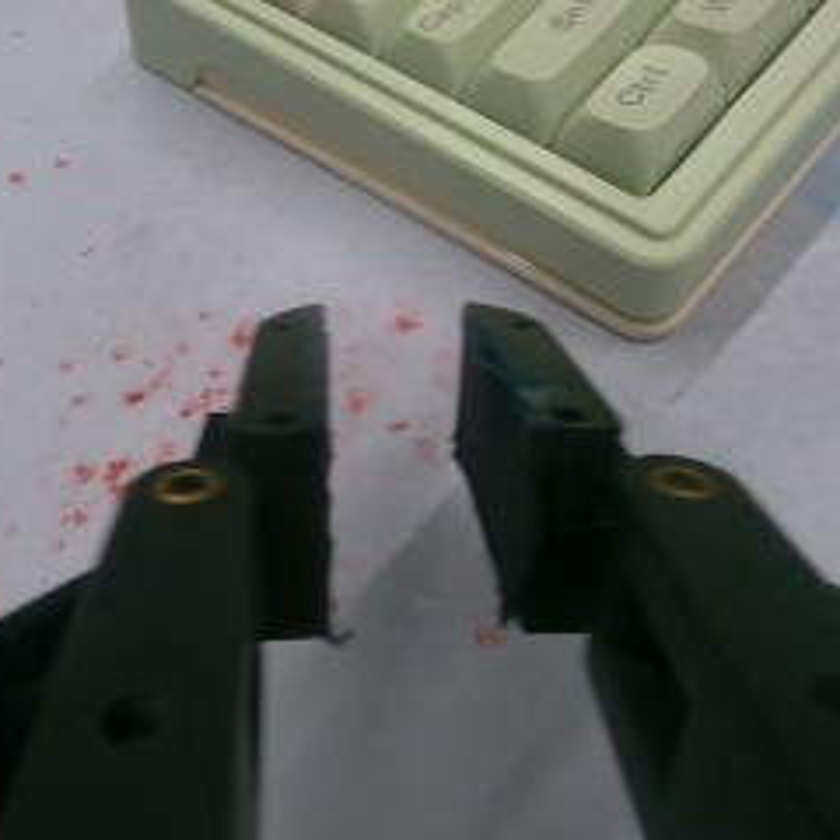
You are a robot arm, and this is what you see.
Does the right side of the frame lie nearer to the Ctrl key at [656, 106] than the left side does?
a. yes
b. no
a. yes
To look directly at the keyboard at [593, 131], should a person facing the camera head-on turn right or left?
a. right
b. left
b. left
